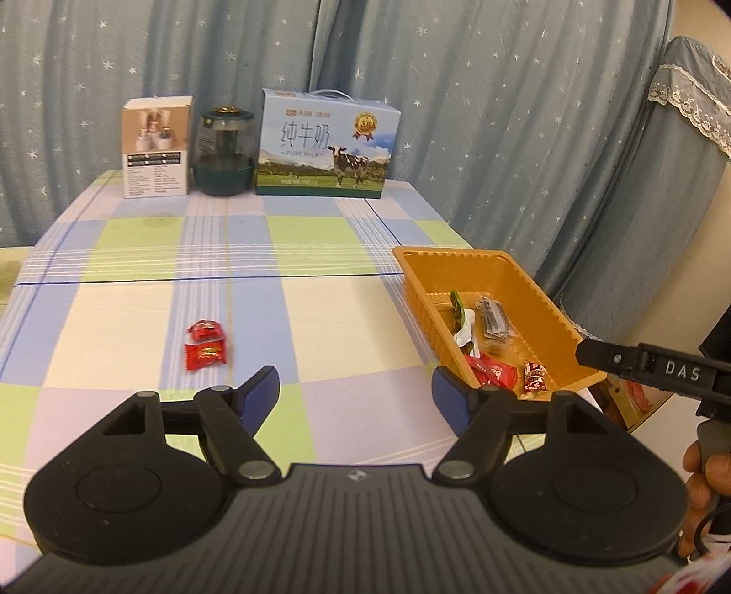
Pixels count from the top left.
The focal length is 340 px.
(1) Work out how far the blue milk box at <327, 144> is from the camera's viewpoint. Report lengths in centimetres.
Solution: 63cm.
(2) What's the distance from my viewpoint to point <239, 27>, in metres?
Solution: 0.62m.
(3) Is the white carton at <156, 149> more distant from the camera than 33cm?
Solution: Yes.
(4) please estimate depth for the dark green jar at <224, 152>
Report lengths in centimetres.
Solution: 58cm.
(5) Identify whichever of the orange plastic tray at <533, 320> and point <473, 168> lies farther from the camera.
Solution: Point <473, 168>.
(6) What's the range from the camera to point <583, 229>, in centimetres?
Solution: 123cm.
